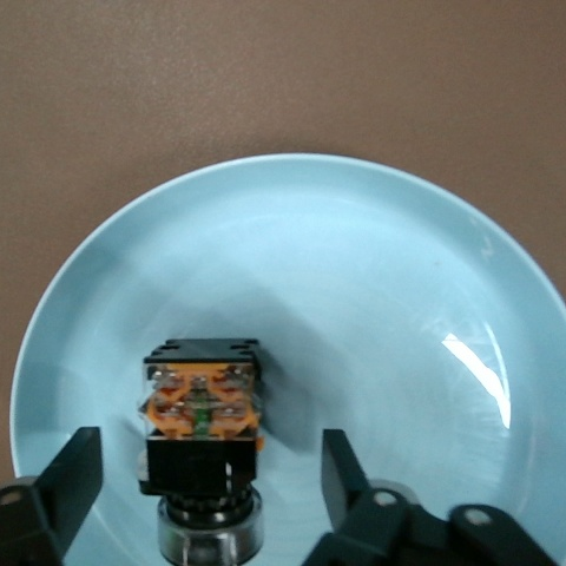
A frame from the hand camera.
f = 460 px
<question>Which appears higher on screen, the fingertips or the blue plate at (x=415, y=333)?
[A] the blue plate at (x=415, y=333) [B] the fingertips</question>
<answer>A</answer>
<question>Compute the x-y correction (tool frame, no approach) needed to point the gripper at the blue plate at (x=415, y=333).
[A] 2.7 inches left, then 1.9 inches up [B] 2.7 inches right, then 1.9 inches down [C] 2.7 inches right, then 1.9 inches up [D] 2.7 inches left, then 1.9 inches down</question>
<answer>C</answer>
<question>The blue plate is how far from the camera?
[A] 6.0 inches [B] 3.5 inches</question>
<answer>A</answer>
